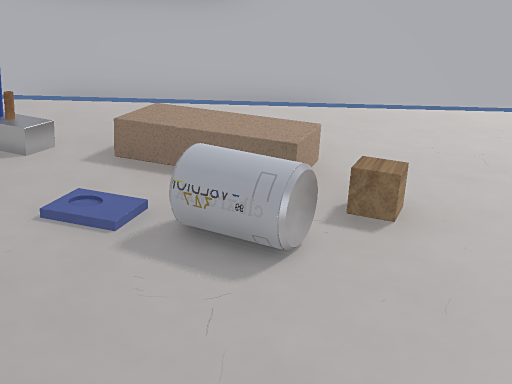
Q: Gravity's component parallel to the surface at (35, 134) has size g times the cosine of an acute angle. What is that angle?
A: 0 degrees
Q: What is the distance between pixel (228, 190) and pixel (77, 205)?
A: 16.4 cm
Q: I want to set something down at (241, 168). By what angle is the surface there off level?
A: 34 degrees
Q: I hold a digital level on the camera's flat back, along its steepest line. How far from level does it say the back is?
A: 71 degrees
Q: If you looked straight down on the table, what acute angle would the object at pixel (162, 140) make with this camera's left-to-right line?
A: 19 degrees
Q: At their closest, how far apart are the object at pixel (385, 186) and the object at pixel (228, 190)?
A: 6.9 cm
